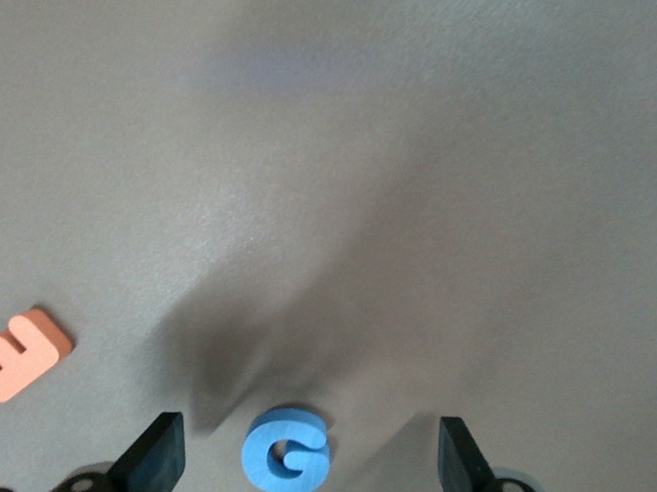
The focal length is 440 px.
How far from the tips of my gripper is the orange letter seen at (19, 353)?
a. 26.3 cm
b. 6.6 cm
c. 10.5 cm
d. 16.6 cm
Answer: c
